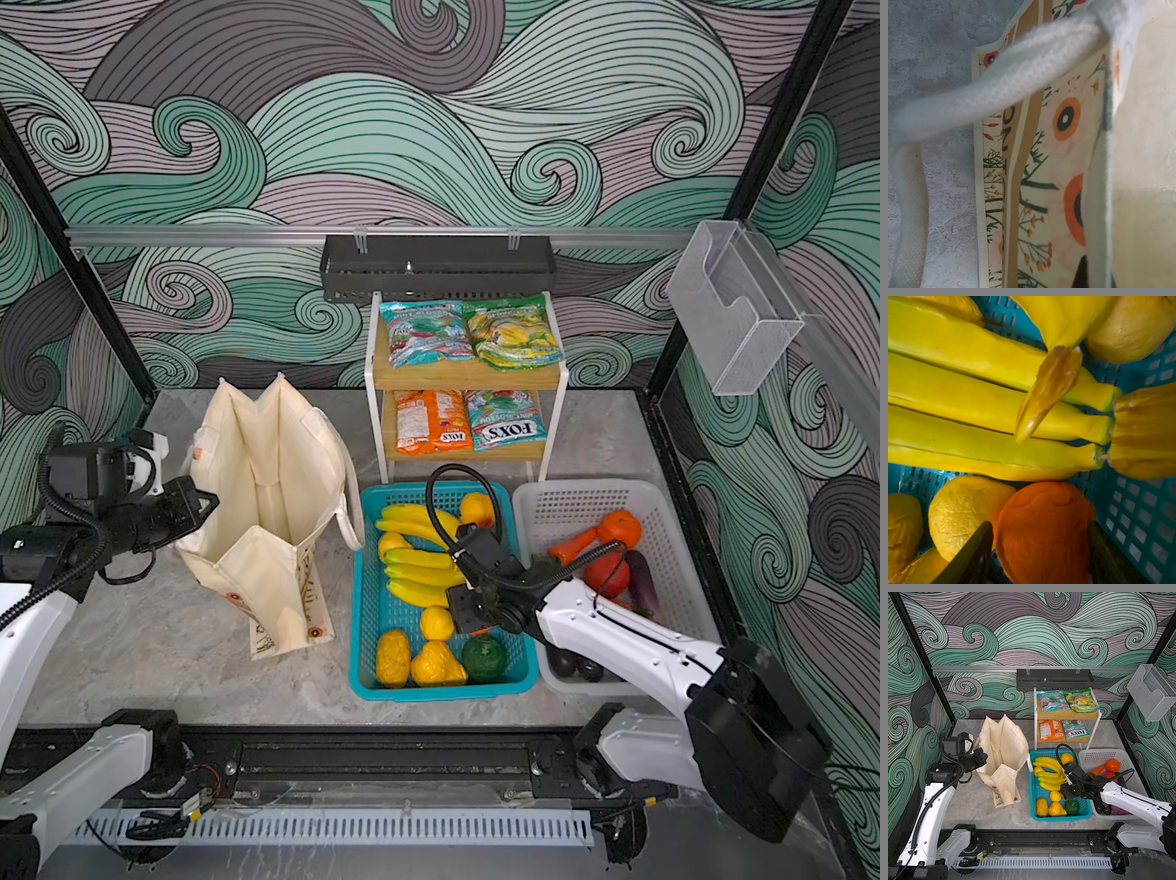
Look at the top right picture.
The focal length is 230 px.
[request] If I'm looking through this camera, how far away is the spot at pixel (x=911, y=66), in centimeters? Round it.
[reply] I'd estimate 34 centimeters.
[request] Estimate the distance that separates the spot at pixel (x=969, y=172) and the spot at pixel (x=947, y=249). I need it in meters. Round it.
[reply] Estimated: 0.09 meters.
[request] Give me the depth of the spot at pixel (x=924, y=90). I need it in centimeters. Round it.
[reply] Estimated at 34 centimeters.
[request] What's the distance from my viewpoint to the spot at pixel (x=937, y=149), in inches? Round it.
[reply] Maybe 13 inches.
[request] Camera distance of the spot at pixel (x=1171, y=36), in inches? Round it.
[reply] 6 inches from the camera.
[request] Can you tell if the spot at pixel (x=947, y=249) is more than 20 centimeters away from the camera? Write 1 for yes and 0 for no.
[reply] 1
